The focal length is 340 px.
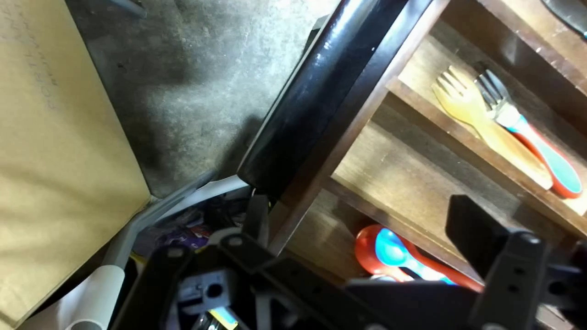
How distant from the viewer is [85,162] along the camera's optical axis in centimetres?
35.3

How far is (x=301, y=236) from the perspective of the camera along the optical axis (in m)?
0.261

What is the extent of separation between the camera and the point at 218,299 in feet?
0.378

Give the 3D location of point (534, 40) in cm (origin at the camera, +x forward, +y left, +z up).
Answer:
(20.0, -14.1, 7.5)

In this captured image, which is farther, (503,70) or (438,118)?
(503,70)

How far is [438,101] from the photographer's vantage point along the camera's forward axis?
24.1 cm

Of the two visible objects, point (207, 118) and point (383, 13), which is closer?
point (383, 13)

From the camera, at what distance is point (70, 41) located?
0.420 meters

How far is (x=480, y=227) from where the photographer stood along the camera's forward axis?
0.131 meters

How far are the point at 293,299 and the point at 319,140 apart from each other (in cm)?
17.0

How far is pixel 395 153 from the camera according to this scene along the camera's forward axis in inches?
10.00

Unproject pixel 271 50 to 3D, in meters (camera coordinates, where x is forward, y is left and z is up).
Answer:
(0.892, 0.064, 0.311)

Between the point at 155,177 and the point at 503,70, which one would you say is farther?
the point at 155,177

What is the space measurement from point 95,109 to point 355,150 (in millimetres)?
341

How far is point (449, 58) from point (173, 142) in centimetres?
81.6

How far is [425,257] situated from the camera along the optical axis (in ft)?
0.833

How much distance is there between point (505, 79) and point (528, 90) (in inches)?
0.80

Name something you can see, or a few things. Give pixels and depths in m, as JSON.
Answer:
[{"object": "blue spoon", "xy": [394, 251], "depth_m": 0.245}, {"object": "blue-red fork", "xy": [541, 142], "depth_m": 0.251}, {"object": "yellow fork", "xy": [490, 123], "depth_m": 0.247}, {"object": "divided wooden tray", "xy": [341, 147], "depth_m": 0.203}, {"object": "larger red spoon", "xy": [367, 255], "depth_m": 0.245}]
